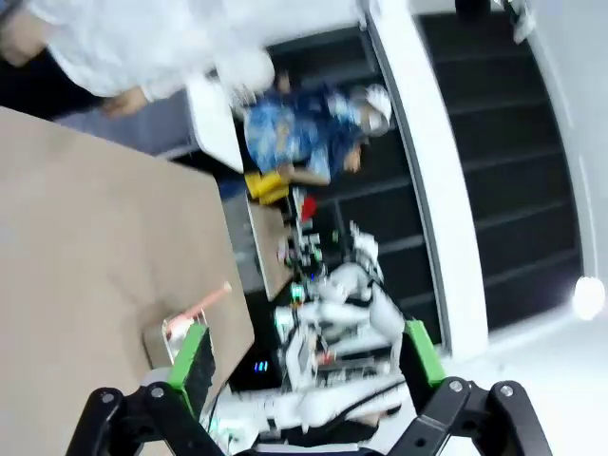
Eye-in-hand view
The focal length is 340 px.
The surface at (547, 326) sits fourteen feet from the camera.
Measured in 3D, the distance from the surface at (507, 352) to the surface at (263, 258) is thirteen feet.
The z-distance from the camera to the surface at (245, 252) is eight feet.
